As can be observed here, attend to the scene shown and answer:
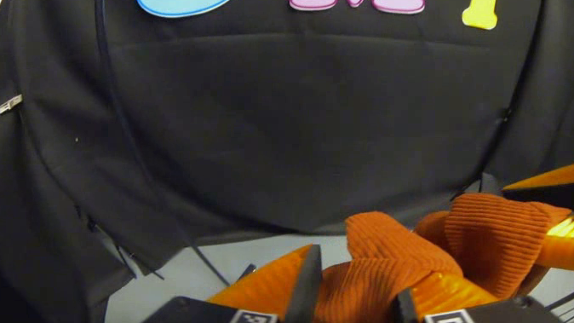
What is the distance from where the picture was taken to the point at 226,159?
2.618 ft

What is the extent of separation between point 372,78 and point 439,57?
209 mm

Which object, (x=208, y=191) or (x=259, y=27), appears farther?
(x=208, y=191)

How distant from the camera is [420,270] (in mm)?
111

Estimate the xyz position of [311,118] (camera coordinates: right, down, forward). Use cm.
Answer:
(6.3, -13.1, 71.5)

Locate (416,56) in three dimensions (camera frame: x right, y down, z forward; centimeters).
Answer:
(33.4, -31.0, 60.3)

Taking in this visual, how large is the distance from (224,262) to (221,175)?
0.501 meters

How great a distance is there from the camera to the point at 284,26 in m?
0.551

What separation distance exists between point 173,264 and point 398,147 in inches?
44.45

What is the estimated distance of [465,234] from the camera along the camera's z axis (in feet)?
0.481

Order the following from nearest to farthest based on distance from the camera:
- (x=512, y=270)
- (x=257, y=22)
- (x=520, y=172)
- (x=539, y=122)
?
(x=512, y=270) → (x=257, y=22) → (x=539, y=122) → (x=520, y=172)

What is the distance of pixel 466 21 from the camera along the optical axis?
0.531 meters

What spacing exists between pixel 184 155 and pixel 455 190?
1041mm

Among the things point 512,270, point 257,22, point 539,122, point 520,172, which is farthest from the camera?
point 520,172

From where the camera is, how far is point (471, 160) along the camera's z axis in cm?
87.6

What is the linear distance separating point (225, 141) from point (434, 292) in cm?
71.4

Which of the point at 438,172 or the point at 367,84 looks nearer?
the point at 367,84

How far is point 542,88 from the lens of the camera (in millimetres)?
601

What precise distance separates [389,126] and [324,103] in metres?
0.219

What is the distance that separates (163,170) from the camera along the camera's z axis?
2.700ft

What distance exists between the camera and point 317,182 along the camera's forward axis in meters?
0.880

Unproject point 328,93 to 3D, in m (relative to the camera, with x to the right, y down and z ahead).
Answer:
(0.102, -0.197, 0.667)

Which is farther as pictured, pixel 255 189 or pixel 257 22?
pixel 255 189
